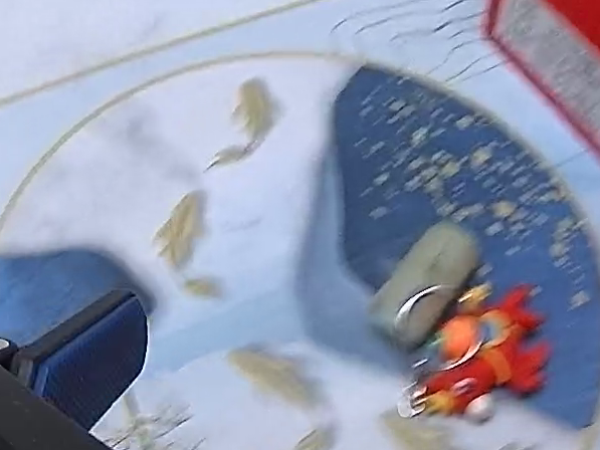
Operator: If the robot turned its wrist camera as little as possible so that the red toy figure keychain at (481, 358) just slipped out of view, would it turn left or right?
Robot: left
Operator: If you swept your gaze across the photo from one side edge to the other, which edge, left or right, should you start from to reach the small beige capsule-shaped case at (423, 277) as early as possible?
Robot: right
